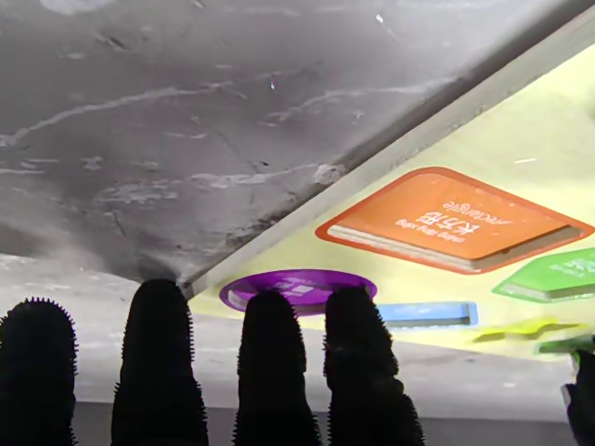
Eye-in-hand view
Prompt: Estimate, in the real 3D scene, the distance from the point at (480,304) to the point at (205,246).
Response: They're about 9.2 cm apart.

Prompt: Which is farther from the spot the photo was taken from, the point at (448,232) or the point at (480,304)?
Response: That would be the point at (480,304).

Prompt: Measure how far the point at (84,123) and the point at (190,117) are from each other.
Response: Around 1.8 cm, point to point.

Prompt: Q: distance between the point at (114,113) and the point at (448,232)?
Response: Straight line: 7.4 cm.

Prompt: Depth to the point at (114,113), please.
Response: That's 8.2 cm.

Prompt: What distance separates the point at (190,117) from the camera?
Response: About 8.4 cm.

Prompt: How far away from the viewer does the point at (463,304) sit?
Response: That's 16.2 cm.

